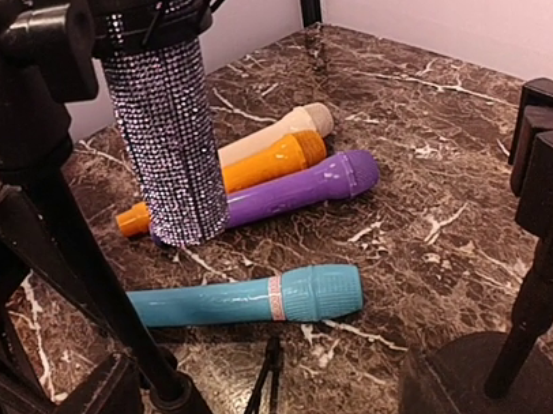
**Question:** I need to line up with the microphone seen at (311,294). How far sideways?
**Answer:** The left-right offset of the microphone seen at (311,294) with respect to the end effector is 3.0 cm right.

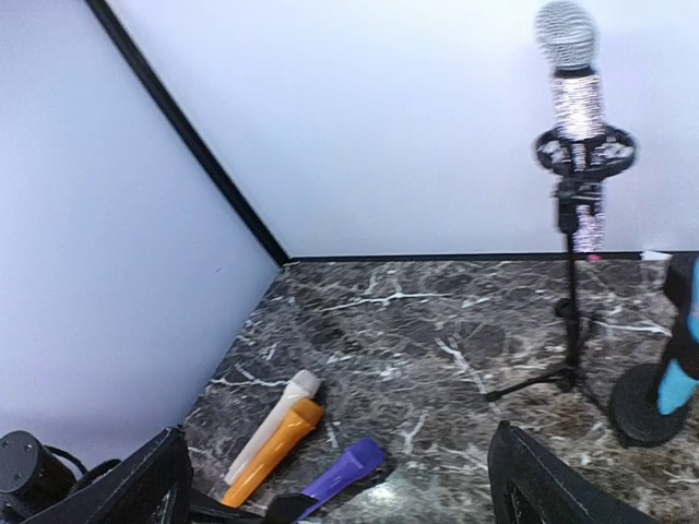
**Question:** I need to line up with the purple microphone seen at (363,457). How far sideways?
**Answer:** The left-right offset of the purple microphone seen at (363,457) with respect to the end effector is 2.9 cm right.

